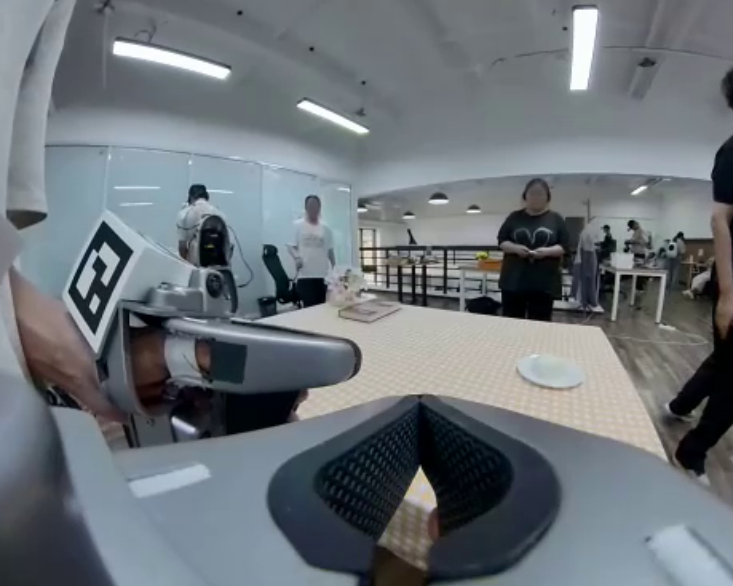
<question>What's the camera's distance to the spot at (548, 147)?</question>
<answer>About 2.54 m.</answer>
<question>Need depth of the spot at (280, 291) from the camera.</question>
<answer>About 3.15 m.</answer>
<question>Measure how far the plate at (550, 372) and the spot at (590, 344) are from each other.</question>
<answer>About 0.27 m.</answer>
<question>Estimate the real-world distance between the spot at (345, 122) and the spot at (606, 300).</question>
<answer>About 5.03 m.</answer>
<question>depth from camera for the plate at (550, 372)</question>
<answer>About 0.44 m.</answer>
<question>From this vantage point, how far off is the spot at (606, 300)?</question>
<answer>About 2.78 m.</answer>
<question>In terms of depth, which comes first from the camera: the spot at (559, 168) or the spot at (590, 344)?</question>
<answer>The spot at (590, 344).</answer>
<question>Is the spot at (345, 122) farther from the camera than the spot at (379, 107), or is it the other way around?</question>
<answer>The spot at (379, 107).</answer>
